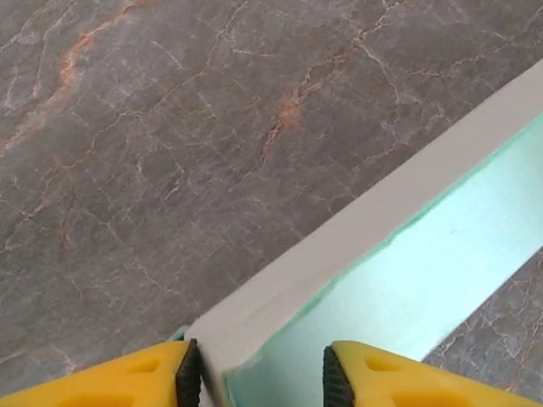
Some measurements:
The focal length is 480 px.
Operator: distance from the spot at (x=497, y=367) to the spot at (x=370, y=70), in centimetres? Reply in plain English.
Robot: Close to 16.2 cm.
Operator: Straight-line distance, the spot at (x=315, y=154) to the spot at (x=189, y=19), in centimetres? Reply in plain English.
Robot: About 10.0 cm apart.
Operator: Depth ordering question: the spot at (x=189, y=19) in front of the spot at (x=113, y=206) relative to the camera?
Robot: nope
